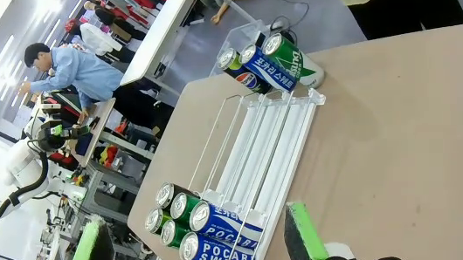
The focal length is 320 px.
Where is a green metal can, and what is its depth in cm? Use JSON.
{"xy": [185, 202], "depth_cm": 56.6}
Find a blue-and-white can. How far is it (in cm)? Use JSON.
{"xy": [252, 58], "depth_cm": 64.0}
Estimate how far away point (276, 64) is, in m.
0.62
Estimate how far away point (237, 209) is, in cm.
64.2
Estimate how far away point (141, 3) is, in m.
3.74
